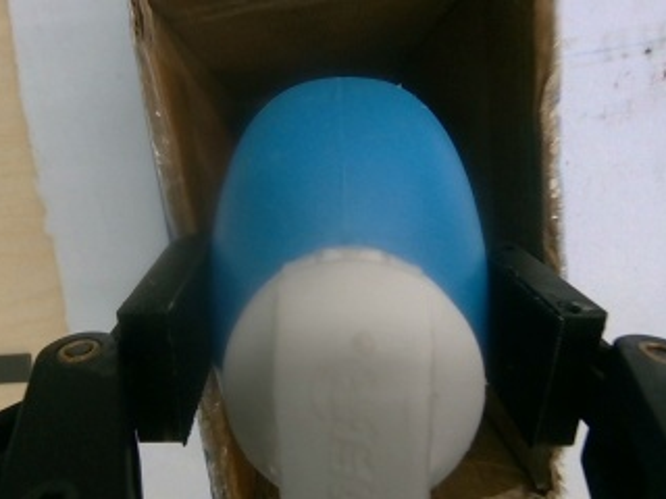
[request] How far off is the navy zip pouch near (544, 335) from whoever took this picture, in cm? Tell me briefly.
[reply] I can't find the navy zip pouch in this picture.
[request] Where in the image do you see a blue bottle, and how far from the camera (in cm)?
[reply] (350, 196), 7 centimetres
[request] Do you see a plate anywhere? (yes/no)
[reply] No.
